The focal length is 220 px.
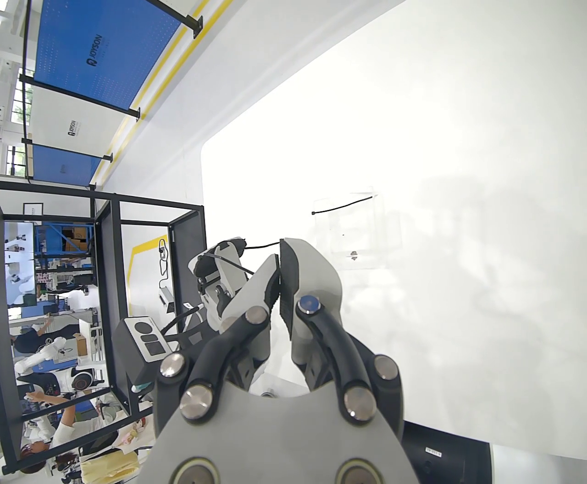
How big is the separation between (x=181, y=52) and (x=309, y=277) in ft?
9.78

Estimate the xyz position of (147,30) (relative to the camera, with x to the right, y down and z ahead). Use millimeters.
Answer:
(-1252, -1849, 1815)

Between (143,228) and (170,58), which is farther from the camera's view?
(143,228)

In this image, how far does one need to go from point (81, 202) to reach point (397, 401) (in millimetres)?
5173

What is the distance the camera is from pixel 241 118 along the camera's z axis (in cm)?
53.2

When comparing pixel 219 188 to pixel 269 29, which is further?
pixel 269 29

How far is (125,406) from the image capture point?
74.4cm

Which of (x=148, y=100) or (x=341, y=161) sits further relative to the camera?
(x=148, y=100)

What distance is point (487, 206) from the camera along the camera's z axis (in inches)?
9.69

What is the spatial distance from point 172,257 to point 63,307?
3479mm

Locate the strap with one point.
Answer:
(261, 246)

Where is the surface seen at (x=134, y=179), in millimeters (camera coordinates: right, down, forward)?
(-1994, -727, 2812)

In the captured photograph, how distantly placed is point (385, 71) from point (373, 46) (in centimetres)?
5.8

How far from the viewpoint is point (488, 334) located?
24.0 cm

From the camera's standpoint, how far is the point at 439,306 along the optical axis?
274mm

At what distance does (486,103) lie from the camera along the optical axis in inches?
9.68

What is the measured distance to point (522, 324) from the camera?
0.721 ft

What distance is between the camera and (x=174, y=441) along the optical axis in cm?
4.9
